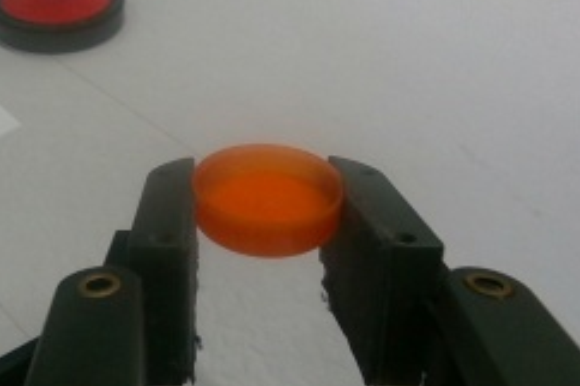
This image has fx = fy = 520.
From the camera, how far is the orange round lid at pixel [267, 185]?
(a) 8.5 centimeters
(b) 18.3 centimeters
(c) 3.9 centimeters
(a)
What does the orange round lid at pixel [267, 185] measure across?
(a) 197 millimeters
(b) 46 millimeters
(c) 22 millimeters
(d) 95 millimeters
(c)
